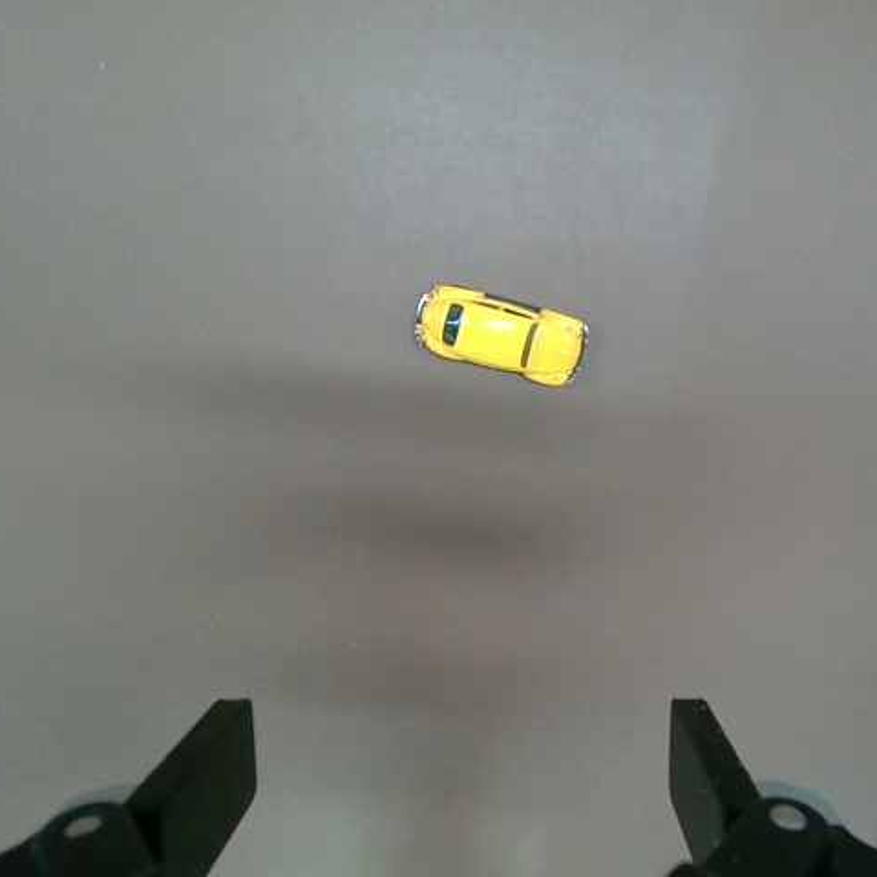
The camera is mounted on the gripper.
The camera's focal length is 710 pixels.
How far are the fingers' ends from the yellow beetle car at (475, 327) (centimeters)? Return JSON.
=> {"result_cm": 31}
